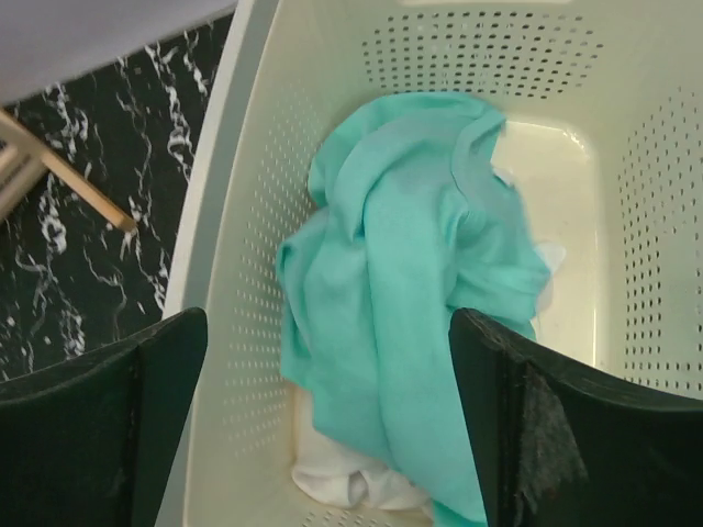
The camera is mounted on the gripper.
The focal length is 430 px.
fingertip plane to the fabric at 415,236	3.9 in.
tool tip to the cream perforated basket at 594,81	11.9 in.
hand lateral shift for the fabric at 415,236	Right 1.9 in.
